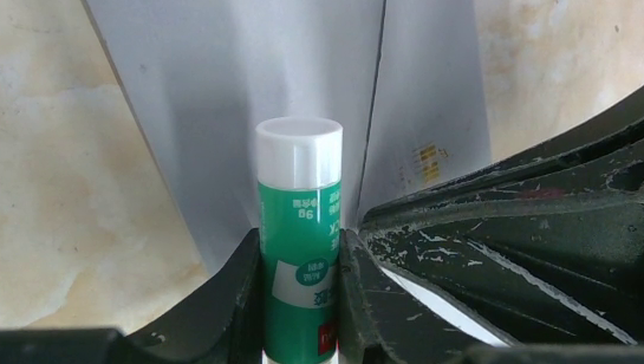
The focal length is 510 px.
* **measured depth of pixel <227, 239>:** 14.9 cm
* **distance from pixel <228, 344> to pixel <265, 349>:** 6.0 cm
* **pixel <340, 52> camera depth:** 14.9 cm
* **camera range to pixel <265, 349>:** 13.0 cm
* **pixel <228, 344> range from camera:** 7.4 cm
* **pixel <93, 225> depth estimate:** 12.8 cm
